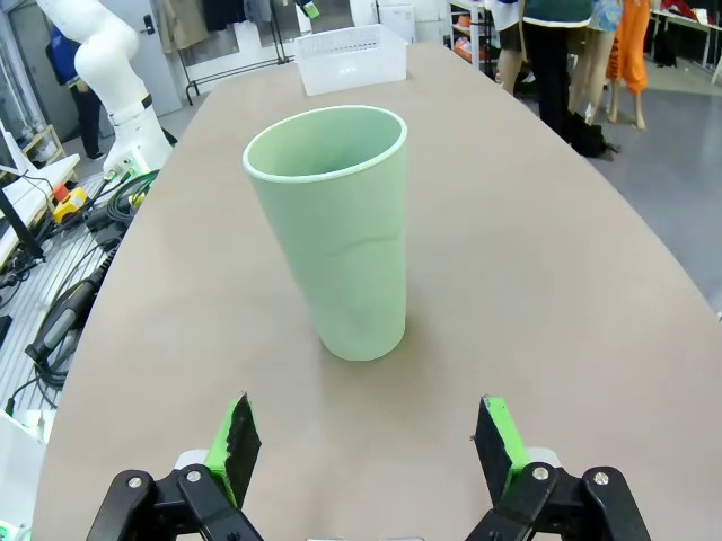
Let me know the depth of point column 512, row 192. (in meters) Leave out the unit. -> 0.417
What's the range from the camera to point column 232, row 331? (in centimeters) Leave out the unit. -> 32.8
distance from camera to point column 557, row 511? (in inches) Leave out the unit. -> 3.3
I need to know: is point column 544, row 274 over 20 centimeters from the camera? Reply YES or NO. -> YES
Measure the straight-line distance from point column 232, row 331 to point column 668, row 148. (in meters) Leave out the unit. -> 2.822
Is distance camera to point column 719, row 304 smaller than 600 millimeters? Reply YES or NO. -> NO
